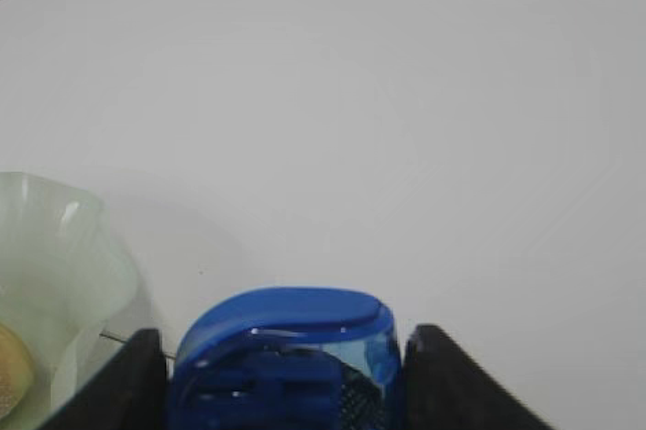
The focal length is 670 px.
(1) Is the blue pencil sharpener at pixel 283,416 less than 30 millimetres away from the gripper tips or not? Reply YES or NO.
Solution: YES
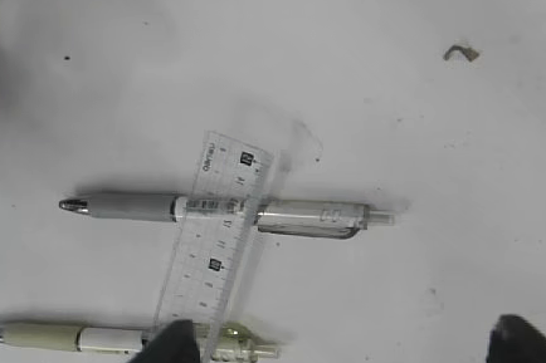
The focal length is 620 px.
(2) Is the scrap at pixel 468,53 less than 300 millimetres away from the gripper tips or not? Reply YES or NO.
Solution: YES
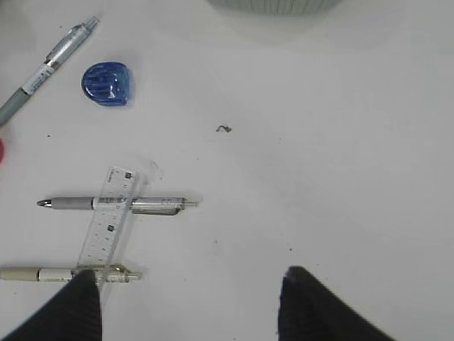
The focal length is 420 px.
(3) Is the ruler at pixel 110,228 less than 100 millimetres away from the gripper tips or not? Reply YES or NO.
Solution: NO
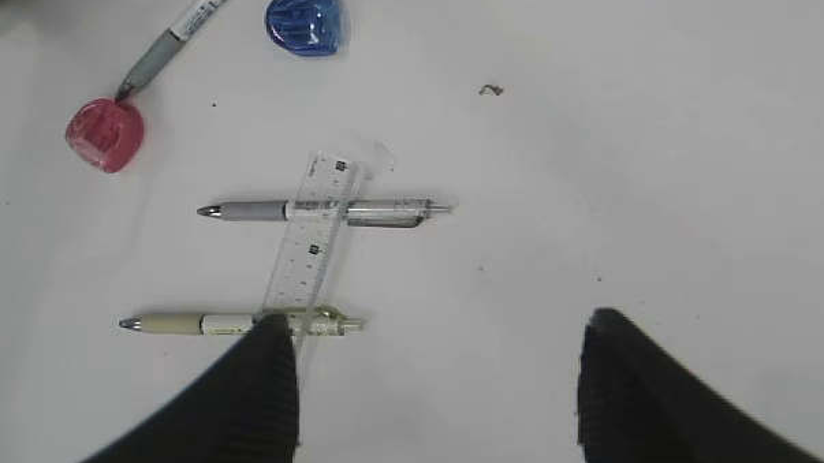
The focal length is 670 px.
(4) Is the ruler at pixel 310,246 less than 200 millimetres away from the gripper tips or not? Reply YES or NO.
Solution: NO
